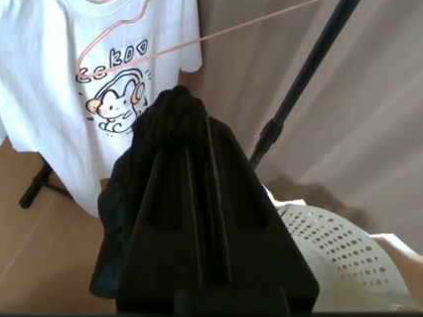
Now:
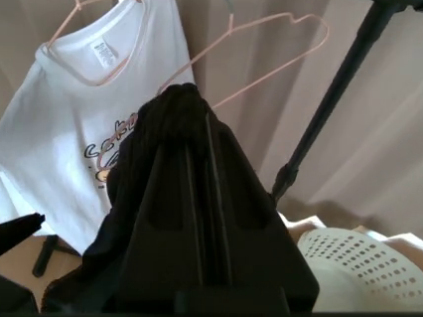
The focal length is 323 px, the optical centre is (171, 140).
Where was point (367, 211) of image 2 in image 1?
[355, 202]
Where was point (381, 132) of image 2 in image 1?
[380, 114]
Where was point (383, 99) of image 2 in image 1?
[387, 77]
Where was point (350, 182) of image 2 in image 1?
[341, 166]
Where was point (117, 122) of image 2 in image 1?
[112, 51]
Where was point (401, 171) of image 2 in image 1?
[394, 161]
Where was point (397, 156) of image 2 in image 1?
[392, 143]
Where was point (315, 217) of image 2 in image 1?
[302, 200]
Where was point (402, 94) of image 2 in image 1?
[407, 74]
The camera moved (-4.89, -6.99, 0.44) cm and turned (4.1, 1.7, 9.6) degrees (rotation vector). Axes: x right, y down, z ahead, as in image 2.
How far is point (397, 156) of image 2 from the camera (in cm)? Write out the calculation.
Same point in image 1: (392, 143)
Lens distortion: small
With the camera's turn undone = (392, 143) rotated by (-4.1, -1.7, -9.6) degrees = (377, 130)
Parallax in y = 130 − 156 = -26 px
Pixels from centre = 130 − 140 = -10 px
Depth = (focal length × move down − pixels from centre × move ahead) / parallax = (323 × (-6.99) − (-10) × 0.44) / (-26) = (-2257.77 − (-4.4)) / (-26) = -2253.37 / (-26) = 86.7 cm
